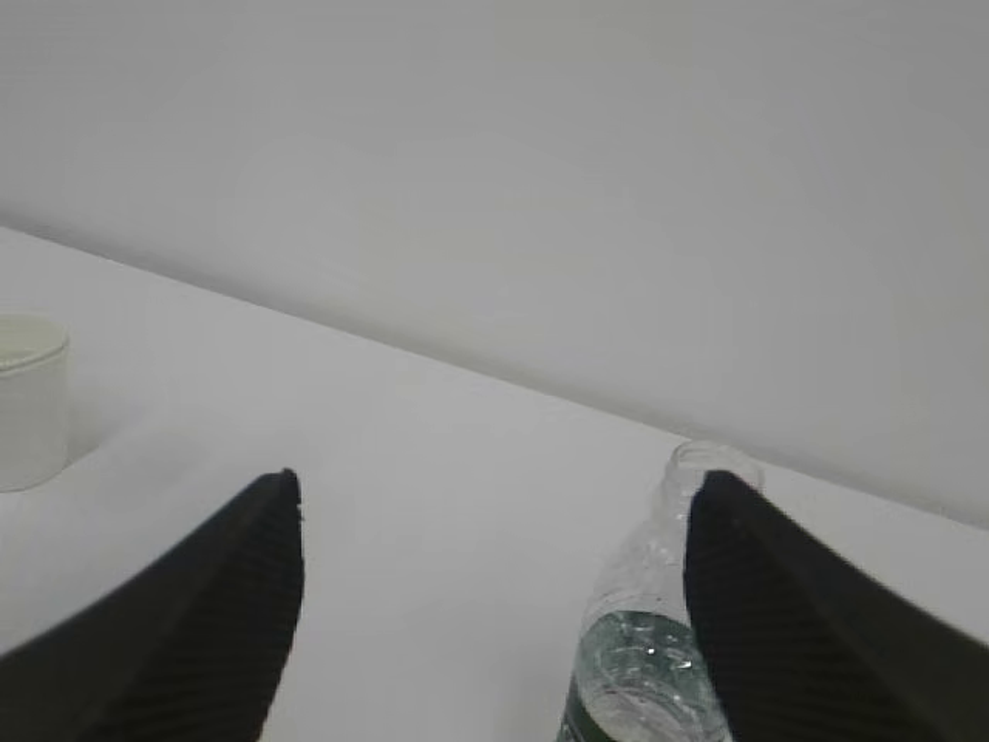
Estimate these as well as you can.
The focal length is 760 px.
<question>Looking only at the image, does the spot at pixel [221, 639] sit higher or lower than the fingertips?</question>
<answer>lower</answer>
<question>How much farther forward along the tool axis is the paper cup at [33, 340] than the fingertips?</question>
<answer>296 millimeters</answer>
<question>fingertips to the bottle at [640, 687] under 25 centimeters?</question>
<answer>yes</answer>
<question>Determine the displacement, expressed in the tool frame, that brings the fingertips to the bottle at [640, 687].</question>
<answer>right 51 millimeters, then down 138 millimeters, then forward 84 millimeters</answer>
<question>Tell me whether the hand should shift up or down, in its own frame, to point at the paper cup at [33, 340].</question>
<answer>down</answer>
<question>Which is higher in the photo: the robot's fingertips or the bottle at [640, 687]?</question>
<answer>the robot's fingertips</answer>
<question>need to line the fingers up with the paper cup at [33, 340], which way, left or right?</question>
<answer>left</answer>
